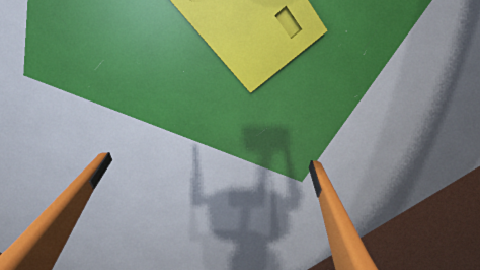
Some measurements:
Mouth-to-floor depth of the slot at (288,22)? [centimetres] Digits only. 1
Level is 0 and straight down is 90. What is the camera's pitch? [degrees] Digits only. 62
